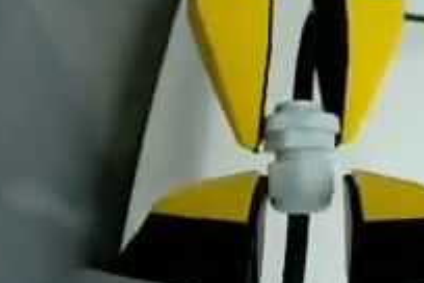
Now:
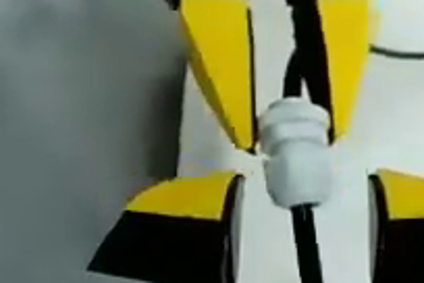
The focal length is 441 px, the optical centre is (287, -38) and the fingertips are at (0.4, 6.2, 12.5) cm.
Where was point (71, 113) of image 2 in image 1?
[61, 13]
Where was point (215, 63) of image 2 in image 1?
[227, 61]
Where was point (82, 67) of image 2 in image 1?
out of view
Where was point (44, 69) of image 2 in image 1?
out of view
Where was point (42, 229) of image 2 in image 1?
[18, 129]
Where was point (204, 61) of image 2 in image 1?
[215, 53]
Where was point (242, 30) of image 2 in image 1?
[261, 25]
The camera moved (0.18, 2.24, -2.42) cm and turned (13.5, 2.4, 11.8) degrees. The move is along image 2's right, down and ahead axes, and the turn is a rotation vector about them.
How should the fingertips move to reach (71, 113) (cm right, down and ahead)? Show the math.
In image 1: (61, 13)
Lens distortion: too large to triangulate
Depth by eye ≈ 28.0 cm
Right of the camera ≈ -15.7 cm
Down from the camera ≈ 11.0 cm
Offset = (right, down, depth) − fingertips = (-15.7, 11.0, 28.0) − (0.4, 6.2, 12.5) = (-16.1, 4.8, 15.5) cm
Between the fingers? no
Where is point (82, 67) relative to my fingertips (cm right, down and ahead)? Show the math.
In image 1: out of view, so can't triangulate
Depth by eye ≈ 30.1 cm
Right of the camera ≈ -15.5 cm
Down from the camera ≈ 7.9 cm
Offset = (right, down, depth) − fingertips = (-15.5, 7.9, 30.1) − (0.4, 6.2, 12.5) = (-15.9, 1.7, 17.6) cm
Between the fingers? no
